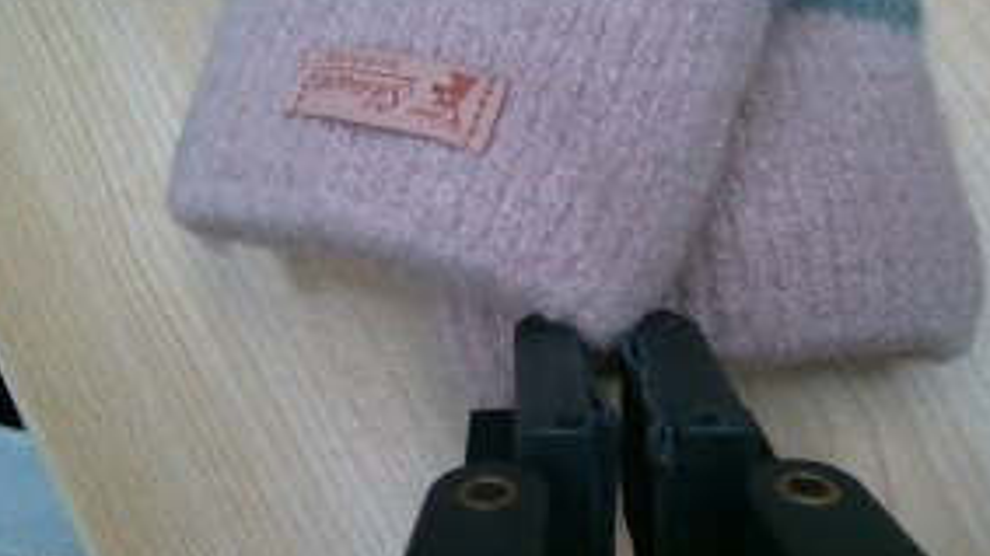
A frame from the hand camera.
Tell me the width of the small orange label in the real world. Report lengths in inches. 0.4
